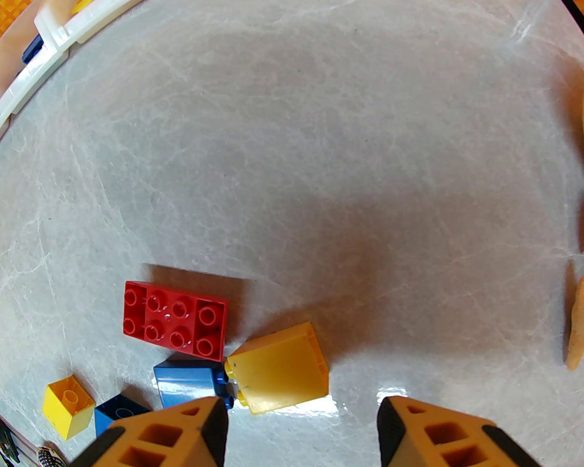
Give a pixel on the red brick, and its distance along the optical axis in cm. If something is missing from the image, reply 'null'.
(175, 324), 15 cm
How far apart, point to point, are the spot at (127, 412) and the spot at (75, 420)? A rough figure will do.
5 cm
At which pixel can you see a yellow brick, and how far away, in cm? If something is missing from the image, reply 'null'.
(278, 369), 13 cm
Is the blue brick seen at (187, 385) less than 10 cm from the camera? If something is missing from the image, reply 'null'.
No
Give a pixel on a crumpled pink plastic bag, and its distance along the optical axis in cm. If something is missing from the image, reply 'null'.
null
